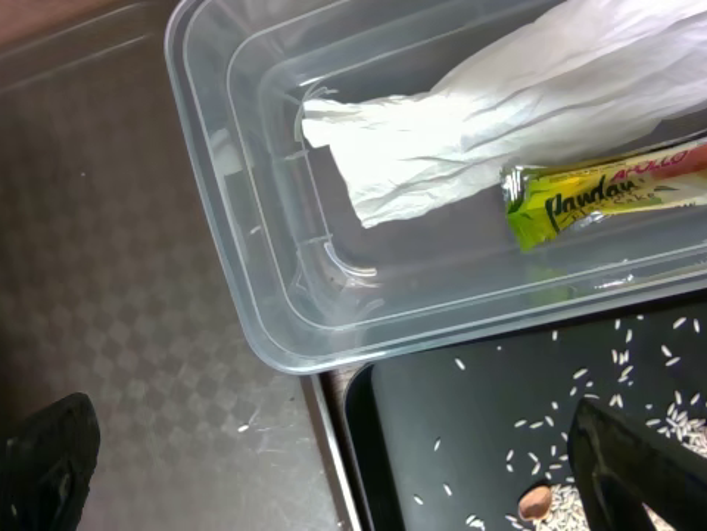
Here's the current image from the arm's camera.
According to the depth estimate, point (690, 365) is 0.246 meters from the camera.
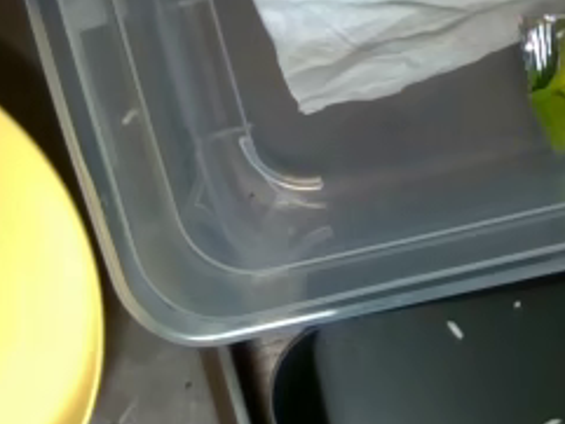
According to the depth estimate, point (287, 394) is 0.271 meters from the camera.
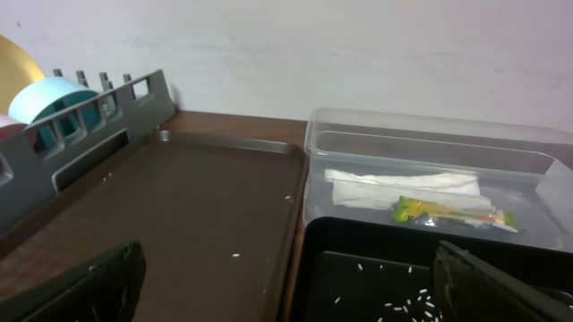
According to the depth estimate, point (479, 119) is 0.562 meters from the camera.
